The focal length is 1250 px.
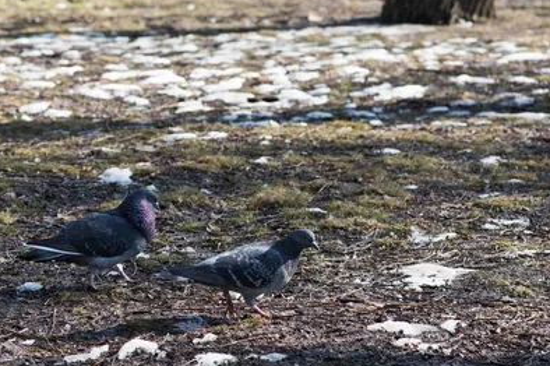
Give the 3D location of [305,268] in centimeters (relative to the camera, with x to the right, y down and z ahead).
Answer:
(12, 34, 491)

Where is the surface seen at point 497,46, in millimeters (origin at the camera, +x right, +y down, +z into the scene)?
(1900, -1162, 10752)

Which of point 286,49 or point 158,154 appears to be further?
point 286,49

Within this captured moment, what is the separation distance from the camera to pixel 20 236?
17.3 ft

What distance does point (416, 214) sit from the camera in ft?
18.6

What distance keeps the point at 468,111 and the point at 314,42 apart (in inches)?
131

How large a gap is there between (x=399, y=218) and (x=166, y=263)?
3.89 ft

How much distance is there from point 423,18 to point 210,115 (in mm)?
4827

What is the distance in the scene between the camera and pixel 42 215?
221 inches

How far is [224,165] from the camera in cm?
654

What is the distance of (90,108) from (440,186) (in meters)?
2.93

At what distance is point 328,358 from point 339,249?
1.27 metres

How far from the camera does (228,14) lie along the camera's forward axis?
13.4 meters

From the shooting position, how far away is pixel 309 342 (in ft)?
13.3

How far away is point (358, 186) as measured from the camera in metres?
6.15

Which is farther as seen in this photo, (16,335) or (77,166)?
(77,166)

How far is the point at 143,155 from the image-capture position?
22.2 ft

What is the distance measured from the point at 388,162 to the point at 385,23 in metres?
6.07

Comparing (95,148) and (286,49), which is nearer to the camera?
(95,148)

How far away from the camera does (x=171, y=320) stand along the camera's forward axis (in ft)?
14.1

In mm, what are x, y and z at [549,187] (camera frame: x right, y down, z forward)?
(1330, 23, 6129)

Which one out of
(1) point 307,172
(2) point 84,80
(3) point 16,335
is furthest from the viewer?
(2) point 84,80

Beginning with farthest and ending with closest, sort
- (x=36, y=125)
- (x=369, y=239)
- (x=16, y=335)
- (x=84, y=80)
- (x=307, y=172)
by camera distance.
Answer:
(x=84, y=80), (x=36, y=125), (x=307, y=172), (x=369, y=239), (x=16, y=335)
